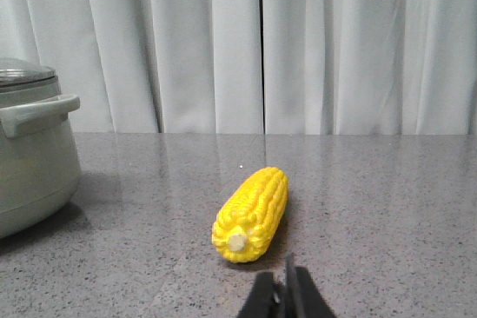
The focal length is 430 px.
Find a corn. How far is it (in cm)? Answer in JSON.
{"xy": [246, 225], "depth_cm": 32.2}
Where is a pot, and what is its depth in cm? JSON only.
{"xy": [39, 162], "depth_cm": 38.4}
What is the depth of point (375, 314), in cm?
28.1
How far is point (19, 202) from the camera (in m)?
0.368
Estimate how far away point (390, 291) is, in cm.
30.5
